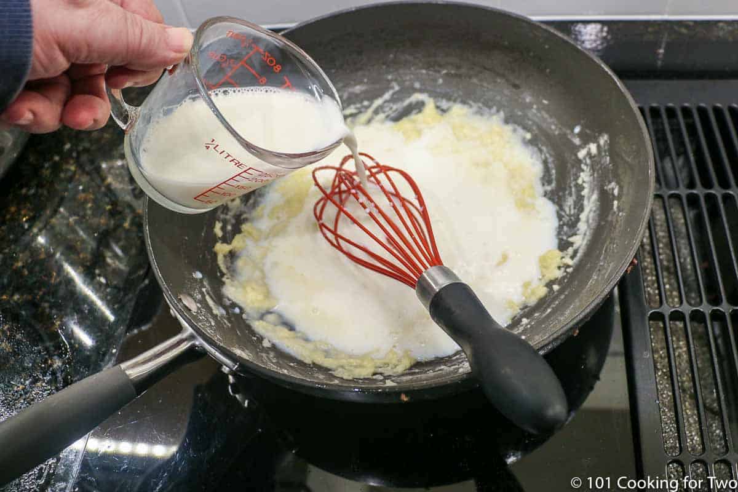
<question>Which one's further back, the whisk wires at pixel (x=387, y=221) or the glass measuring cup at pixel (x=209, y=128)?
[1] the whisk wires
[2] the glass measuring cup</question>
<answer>1</answer>
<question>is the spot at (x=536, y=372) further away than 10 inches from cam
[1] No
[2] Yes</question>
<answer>2</answer>
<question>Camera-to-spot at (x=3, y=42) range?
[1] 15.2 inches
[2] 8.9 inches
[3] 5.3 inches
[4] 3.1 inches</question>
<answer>1</answer>
